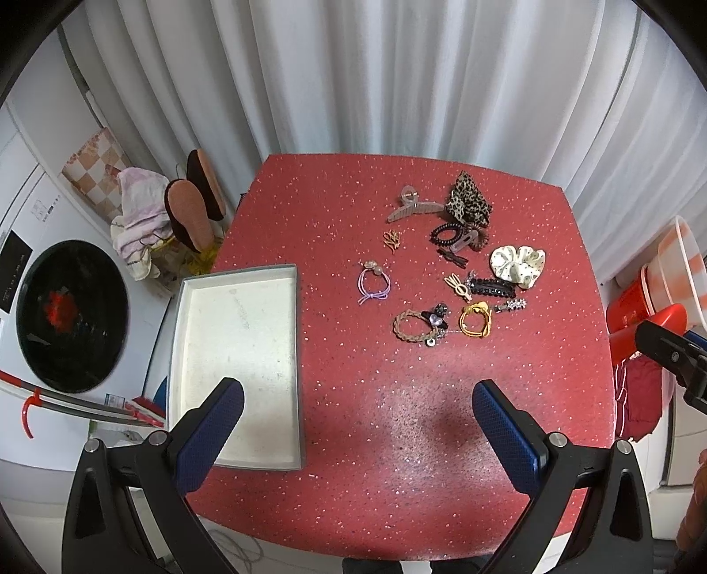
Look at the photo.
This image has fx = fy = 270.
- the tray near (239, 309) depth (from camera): 0.409 meters
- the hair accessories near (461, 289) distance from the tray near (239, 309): 0.355 meters
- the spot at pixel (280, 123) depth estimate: 0.562 meters
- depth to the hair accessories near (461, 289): 0.411 meters
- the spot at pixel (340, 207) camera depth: 0.497 meters
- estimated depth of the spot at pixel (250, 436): 0.329 meters
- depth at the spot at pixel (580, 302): 0.394 meters
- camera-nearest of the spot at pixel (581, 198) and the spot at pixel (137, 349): the spot at pixel (581, 198)
